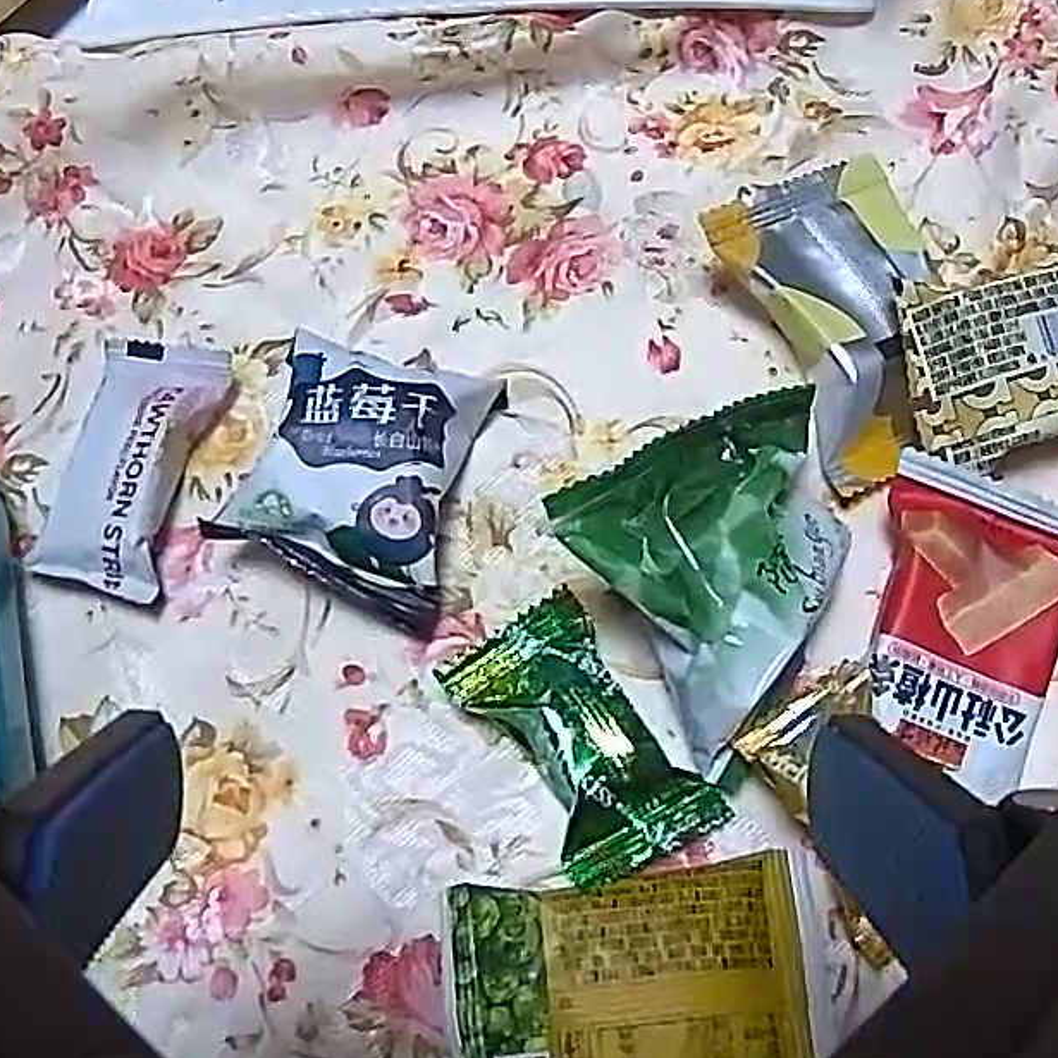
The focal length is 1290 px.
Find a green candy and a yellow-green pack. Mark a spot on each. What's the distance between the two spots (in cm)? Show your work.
Green candy: at (585, 733), depth ~ 23.7 cm
Yellow-green pack: at (645, 984), depth ~ 21.7 cm
Offset across the image ~ 4.5 cm
Depth offset = 23.7 - 21.7 = 2.0 cm
Total distance = sqrt(offset across the image**2 + depth offset**2) = sqrt(4.5**2 + 2.0**2) = 4.9 cm
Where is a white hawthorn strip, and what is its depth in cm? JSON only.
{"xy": [126, 499], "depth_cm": 27.4}
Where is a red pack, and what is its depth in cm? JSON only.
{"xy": [976, 613], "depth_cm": 24.2}
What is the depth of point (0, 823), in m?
0.091
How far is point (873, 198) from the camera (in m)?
0.291
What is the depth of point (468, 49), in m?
0.320
